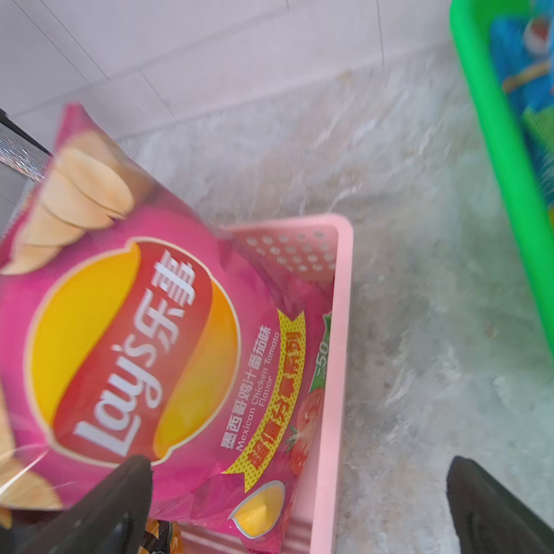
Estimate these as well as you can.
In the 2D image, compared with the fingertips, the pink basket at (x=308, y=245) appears higher.
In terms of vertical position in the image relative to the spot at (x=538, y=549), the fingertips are further up.
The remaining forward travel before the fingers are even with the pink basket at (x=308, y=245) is 16 cm.
